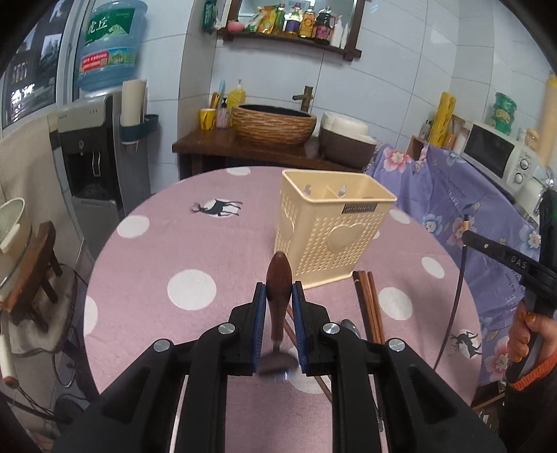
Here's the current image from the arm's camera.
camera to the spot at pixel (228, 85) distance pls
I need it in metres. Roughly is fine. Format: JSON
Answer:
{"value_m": 0.95}
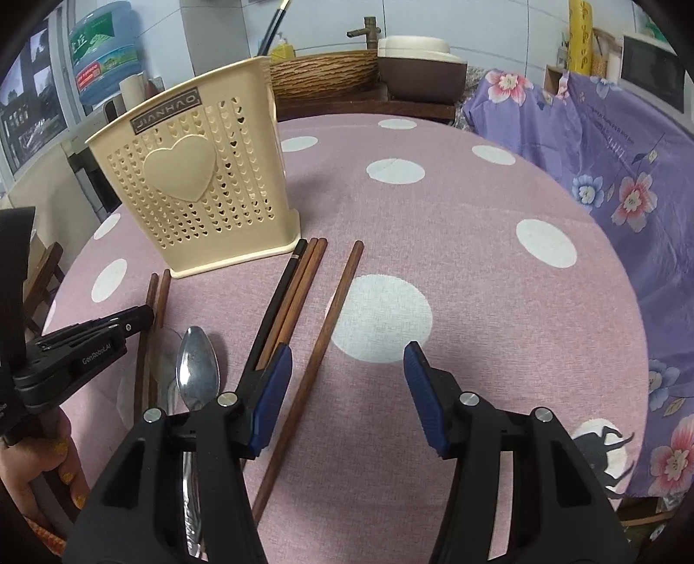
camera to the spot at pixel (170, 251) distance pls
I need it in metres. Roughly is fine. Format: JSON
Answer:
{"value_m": 0.19}
